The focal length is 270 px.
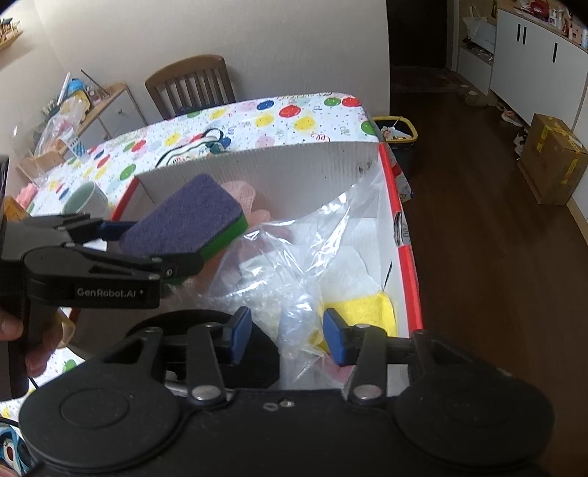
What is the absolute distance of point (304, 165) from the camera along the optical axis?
0.264 metres

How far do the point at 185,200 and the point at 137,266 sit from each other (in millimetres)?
100

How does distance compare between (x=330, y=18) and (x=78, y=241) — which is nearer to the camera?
(x=78, y=241)

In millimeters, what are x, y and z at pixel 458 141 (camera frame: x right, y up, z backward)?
(1135, 732, -1469)

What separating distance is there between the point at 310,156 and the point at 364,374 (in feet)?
0.742

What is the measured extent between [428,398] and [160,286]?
0.145 metres

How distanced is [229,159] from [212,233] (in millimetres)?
97

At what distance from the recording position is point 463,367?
60 millimetres

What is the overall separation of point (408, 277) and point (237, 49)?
1266mm

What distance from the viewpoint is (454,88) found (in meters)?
1.834

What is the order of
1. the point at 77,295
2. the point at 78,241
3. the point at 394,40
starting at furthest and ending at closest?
the point at 394,40 → the point at 78,241 → the point at 77,295

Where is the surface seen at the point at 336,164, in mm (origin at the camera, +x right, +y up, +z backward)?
(48, 84, -257)

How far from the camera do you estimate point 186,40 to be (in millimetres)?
909

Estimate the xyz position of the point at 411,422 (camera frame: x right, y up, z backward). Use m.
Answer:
(0.025, -0.036, -0.044)

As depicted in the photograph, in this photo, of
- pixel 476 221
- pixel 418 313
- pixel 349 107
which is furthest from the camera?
pixel 476 221

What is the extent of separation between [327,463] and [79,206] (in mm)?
551

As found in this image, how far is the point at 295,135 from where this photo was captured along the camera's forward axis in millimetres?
444

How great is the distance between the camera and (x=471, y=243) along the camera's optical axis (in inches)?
41.75

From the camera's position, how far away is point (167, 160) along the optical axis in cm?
41.7

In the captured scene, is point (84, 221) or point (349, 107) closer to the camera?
point (84, 221)

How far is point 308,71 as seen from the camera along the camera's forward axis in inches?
42.11

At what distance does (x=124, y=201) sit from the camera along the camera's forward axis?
0.264 m
